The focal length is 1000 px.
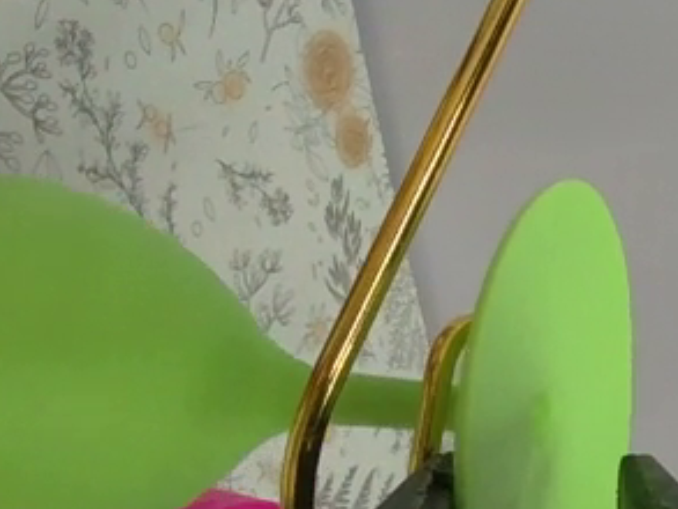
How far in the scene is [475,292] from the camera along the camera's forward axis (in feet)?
1.955

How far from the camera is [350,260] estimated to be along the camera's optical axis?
0.565 metres

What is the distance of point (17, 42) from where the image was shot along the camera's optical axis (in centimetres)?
41.2

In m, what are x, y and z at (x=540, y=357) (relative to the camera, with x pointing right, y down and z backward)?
(0.030, 0.015, -0.145)

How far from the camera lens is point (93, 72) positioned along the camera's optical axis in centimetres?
43.7

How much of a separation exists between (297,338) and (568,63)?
7.80 inches

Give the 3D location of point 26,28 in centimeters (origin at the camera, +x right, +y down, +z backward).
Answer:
(-11.3, -8.3, -41.5)

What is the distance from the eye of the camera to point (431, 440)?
14.4cm

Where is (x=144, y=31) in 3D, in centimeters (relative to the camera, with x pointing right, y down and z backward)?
(-7.8, -9.2, -45.3)

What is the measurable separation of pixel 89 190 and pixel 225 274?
8.1 cm

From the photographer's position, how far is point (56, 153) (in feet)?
1.399

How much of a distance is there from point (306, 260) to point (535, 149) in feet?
0.436

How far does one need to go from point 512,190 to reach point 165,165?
0.185 metres

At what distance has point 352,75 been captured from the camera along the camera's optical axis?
21.81 inches

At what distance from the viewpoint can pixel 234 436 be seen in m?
0.170

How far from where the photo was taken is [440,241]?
595 mm

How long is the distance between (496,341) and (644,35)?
0.360 meters

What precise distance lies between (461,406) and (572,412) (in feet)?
0.113
